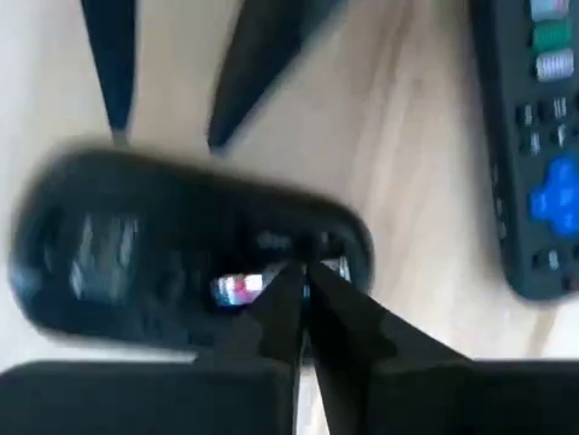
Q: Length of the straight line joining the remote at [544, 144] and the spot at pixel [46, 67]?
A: 18 centimetres
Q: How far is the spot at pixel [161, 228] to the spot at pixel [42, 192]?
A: 4 centimetres
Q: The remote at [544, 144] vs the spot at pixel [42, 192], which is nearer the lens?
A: the spot at pixel [42, 192]
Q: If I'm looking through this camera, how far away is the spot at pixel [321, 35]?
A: 15 centimetres
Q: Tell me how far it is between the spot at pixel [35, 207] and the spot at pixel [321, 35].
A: 11 centimetres
